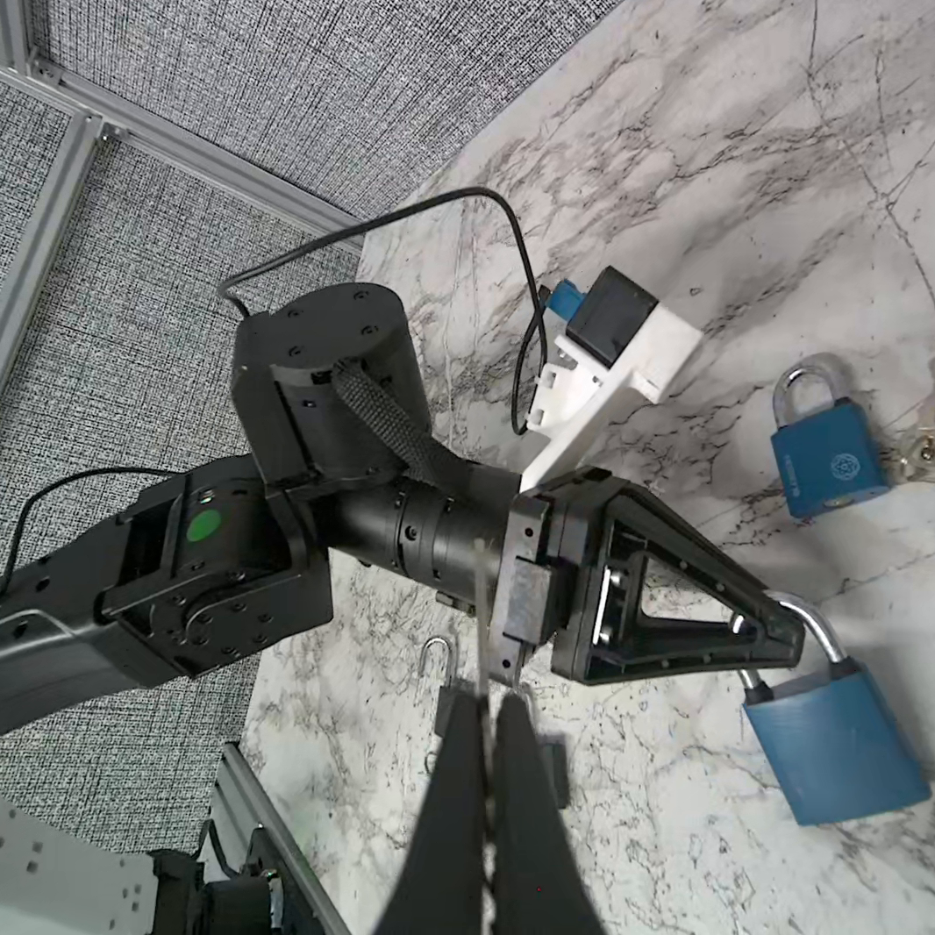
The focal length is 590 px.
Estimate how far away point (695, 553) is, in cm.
21.9
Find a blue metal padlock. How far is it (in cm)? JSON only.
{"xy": [823, 443], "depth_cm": 23.9}
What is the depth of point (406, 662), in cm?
48.0
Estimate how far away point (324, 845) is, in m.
0.50
